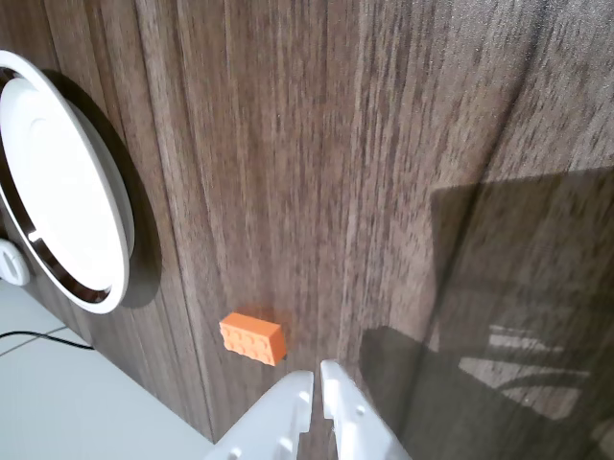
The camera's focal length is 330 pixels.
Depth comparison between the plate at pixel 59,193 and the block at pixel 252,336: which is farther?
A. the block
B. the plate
B
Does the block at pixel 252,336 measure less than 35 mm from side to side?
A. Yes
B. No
A
